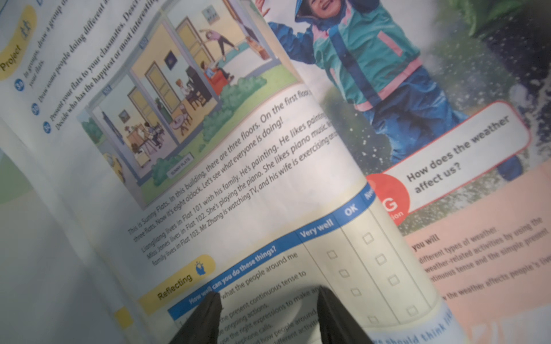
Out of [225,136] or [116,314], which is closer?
[225,136]

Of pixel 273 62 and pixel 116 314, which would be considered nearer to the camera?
pixel 273 62

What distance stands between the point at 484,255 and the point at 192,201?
0.150 metres

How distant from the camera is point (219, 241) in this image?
0.104 meters

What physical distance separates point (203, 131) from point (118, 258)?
91 millimetres

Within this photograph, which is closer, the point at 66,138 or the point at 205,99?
the point at 205,99

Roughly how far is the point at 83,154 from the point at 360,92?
16.2cm

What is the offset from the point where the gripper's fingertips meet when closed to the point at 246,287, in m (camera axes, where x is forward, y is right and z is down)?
(0.010, -0.013, 0.005)

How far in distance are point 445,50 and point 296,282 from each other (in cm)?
13.1

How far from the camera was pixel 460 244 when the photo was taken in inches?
3.74

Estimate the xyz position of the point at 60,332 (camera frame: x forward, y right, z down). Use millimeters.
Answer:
(124, -137, 93)

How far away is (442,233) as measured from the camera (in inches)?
3.76

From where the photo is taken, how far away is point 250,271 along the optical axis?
0.103m

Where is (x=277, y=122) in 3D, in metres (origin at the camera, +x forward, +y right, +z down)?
(0.089, 0.003, -0.025)

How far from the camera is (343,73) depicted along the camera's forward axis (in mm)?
98

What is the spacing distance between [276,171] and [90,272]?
0.437ft

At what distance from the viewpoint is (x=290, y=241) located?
9.7 centimetres

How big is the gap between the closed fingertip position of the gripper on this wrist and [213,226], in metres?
0.042

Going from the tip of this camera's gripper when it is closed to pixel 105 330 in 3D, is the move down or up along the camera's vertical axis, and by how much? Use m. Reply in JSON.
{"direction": "down", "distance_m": 0.038}

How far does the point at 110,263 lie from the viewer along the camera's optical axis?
118 mm

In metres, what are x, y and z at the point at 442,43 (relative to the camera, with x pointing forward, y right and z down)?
(0.093, 0.083, -0.062)

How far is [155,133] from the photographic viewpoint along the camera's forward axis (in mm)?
107

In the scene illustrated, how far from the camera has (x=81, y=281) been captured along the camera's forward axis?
0.400 feet

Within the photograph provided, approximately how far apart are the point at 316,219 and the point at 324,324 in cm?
4.1

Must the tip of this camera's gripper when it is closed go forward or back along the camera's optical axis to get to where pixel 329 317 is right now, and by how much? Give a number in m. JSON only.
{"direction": "back", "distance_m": 0.020}
